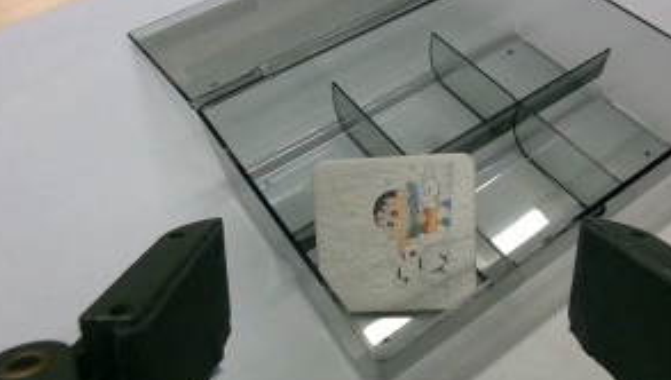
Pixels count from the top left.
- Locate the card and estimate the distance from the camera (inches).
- x=397, y=234, 7 inches
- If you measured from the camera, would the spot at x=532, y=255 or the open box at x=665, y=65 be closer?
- the spot at x=532, y=255
